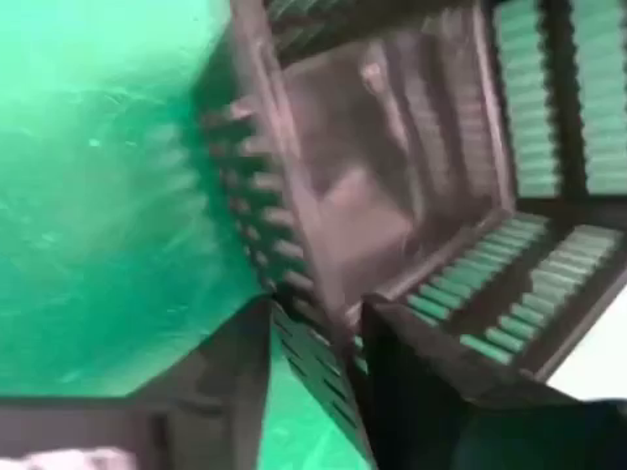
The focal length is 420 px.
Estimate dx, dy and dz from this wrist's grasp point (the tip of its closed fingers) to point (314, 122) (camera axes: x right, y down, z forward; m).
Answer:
(0.000, -0.054, 0.025)

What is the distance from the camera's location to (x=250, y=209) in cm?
10.0

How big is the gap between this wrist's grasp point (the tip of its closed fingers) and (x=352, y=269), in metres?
0.04

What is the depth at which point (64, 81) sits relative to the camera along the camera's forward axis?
0.09 m

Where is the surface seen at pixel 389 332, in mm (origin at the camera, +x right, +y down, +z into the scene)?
(15, 19, 87)

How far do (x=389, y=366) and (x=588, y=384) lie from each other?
285 millimetres

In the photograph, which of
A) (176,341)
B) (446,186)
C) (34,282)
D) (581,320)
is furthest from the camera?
(446,186)

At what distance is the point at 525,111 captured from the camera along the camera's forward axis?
7.56 inches

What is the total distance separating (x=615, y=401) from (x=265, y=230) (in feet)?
0.23

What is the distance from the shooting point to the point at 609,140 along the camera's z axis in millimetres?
180

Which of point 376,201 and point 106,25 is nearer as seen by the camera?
point 106,25

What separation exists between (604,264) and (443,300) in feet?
0.20

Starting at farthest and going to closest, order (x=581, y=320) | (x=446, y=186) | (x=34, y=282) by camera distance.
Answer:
1. (x=446, y=186)
2. (x=581, y=320)
3. (x=34, y=282)

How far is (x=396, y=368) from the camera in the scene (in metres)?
0.08

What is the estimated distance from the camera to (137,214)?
100 millimetres

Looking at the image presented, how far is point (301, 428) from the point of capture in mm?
141

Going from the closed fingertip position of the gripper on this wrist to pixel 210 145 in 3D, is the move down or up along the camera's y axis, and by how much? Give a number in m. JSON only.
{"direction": "up", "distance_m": 0.042}

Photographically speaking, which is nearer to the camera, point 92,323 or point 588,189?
point 92,323

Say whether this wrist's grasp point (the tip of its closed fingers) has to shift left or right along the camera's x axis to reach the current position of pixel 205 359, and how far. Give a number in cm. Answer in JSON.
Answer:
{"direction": "left", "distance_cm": 1.8}

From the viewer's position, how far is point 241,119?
83 millimetres

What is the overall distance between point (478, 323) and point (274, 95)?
0.353ft

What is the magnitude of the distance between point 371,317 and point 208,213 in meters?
0.05

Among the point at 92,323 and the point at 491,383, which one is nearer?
the point at 491,383

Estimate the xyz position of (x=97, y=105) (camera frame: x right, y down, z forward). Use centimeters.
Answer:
(-4.9, -3.0, 9.2)

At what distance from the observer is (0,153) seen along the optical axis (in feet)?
0.26

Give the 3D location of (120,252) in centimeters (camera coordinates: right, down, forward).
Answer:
(-4.6, 0.4, 9.8)

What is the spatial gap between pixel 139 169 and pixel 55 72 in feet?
0.09
